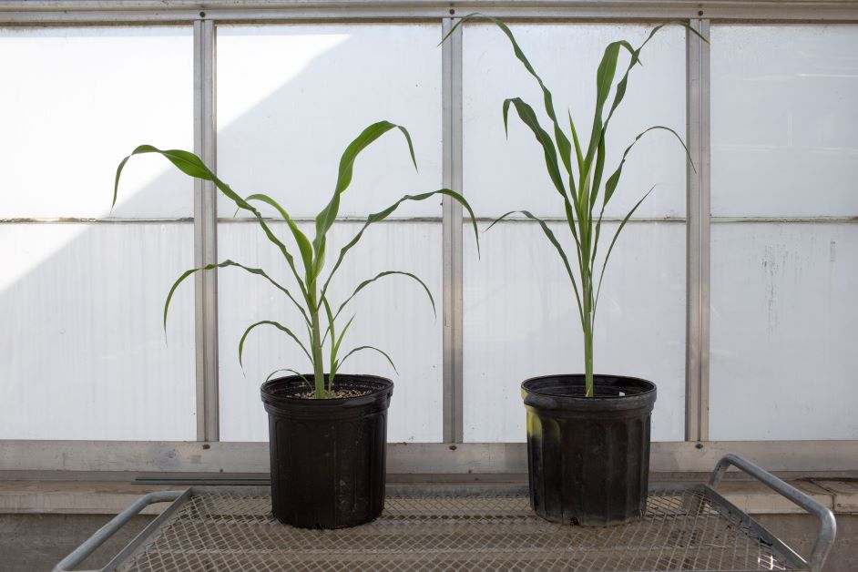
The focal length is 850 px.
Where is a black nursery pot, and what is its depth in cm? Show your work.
Position in the image: (327, 452)
Opposite edges: (323, 526), (340, 373)
Apparent size = sqrt((340 - 323)^2 + (526 - 373)^2) = 154 px
Real size: about 26.6 cm
Distance from the camera = focal length * real size / apparent size = 850 * 26.6 / 154 = 146.8 cm
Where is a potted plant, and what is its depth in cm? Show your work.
Position in the image: (584, 403)
Opposite edges: (591, 524), (606, 50)
Apparent size = sqrt((606 - 591)^2 + (524 - 50)^2) = 474 px
Real size: about 81.9 cm
Distance from the camera = focal length * real size / apparent size = 850 * 81.9 / 474 = 146.9 cm
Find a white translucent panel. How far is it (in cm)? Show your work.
Position in the image: (372, 323)
Opposite edges: (219, 327), (440, 320)
Apparent size = sqrt((440 - 219)^2 + (327 - 320)^2) = 221 px
Real size: about 46.7 cm
Distance from the camera = focal length * real size / apparent size = 850 * 46.7 / 221 = 179.6 cm
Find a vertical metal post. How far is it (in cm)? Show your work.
Position in the image: (452, 233)
Opposite edges: (452, 18), (452, 441)
Apparent size = 441 - 18 = 423 px
Real size: about 88.8 cm
Distance from the camera = focal length * real size / apparent size = 850 * 88.8 / 423 = 178.4 cm
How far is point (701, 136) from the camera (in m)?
1.775
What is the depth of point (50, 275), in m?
1.797
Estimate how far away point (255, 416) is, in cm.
180.8
